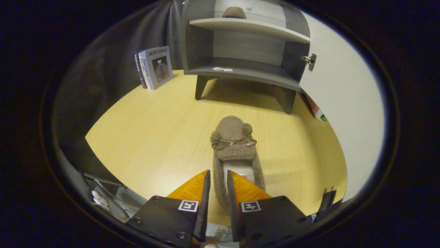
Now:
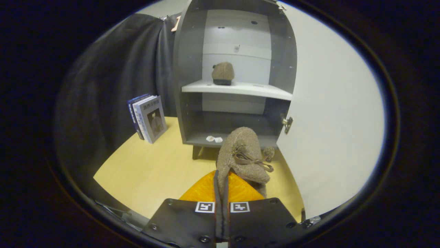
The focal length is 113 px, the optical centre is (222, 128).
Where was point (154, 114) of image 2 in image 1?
[160, 61]
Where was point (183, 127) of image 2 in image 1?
[186, 57]
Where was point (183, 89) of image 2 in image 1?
[190, 22]
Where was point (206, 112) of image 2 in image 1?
[217, 57]
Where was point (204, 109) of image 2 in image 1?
[215, 55]
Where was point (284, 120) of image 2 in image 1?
[306, 58]
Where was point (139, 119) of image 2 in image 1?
[143, 65]
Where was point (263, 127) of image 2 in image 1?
[281, 74]
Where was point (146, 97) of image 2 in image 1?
[154, 47]
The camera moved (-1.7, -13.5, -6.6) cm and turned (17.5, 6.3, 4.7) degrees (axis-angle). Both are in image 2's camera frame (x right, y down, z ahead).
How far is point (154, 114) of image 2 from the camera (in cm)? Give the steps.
Match in image 1: (160, 61)
Lens distortion: too large to triangulate
Depth ≈ 50.7 cm
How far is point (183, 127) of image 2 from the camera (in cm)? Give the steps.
Match in image 1: (186, 57)
Lens distortion: too large to triangulate
Depth ≈ 34.3 cm
